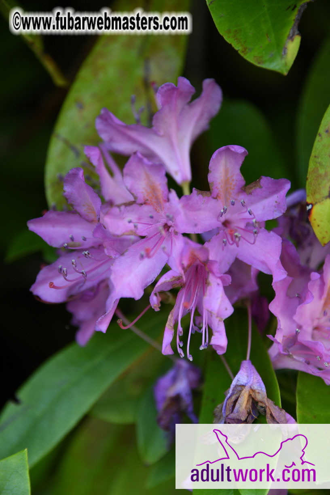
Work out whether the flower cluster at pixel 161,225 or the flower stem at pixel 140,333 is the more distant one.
the flower stem
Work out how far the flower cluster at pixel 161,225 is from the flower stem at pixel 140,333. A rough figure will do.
0.10 m
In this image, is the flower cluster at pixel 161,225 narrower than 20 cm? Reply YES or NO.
YES
